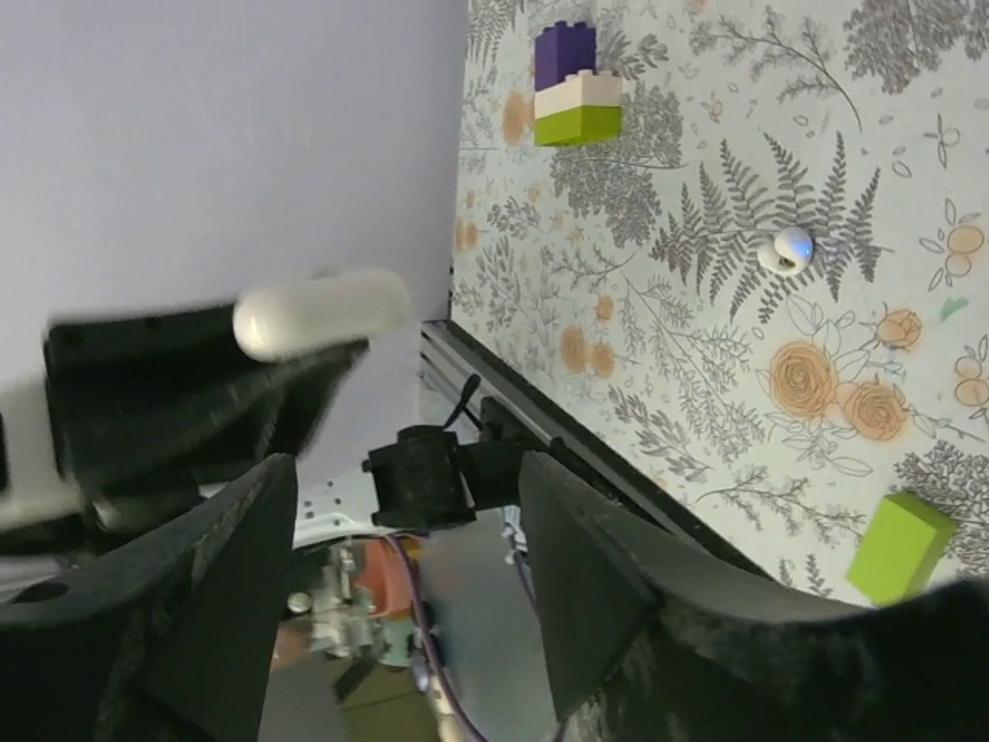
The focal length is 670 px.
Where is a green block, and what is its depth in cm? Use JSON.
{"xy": [907, 537], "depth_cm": 28.4}
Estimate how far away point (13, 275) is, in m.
0.709
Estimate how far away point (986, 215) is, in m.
0.255
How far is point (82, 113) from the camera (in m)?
0.671
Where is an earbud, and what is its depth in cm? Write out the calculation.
Pixel: (784, 255)
Edge pixels: (769, 271), (808, 233)
Span in pixels = sqrt((808 - 769)^2 + (271 - 233)^2) = 54 px
True span: about 2.6 cm
Distance from the camera = focal length * true span / span in pixels = 670 * 2.6 / 54 = 32.3 cm
